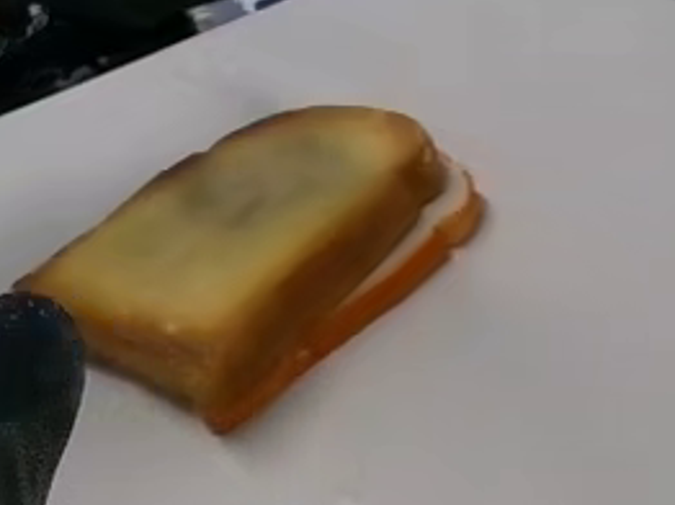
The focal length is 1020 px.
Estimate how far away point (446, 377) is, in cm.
29.7
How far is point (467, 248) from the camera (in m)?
0.346
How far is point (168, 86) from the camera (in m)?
0.561
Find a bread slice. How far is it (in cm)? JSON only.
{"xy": [271, 246], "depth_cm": 34.5}
